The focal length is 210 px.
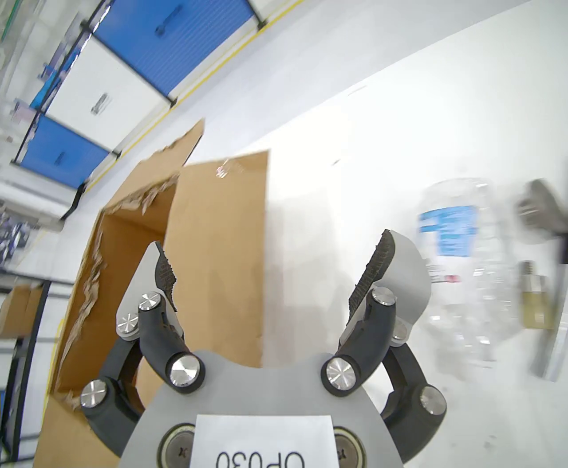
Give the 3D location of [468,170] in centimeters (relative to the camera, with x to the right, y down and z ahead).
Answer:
(23.9, -7.0, 22.8)

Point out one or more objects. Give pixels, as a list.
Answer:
- clear bottle (465,300)

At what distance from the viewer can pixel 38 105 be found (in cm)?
268.4

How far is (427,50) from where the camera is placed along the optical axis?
1.003ft

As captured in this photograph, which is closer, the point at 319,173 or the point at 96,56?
the point at 319,173

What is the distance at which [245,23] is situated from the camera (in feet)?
6.819

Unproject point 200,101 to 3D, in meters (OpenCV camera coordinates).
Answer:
(-0.716, -1.393, 2.295)

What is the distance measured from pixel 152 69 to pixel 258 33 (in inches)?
51.29

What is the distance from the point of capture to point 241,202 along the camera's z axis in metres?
0.218

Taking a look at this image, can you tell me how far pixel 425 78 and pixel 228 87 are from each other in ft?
7.102

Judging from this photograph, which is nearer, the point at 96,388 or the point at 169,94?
the point at 96,388

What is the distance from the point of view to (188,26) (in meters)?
2.071

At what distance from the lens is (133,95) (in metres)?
2.690

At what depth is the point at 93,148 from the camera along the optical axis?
3.299 metres

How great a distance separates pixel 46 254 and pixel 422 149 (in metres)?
5.065

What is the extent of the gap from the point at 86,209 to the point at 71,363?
3872mm

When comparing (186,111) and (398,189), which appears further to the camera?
(186,111)

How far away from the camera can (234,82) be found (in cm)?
198.9
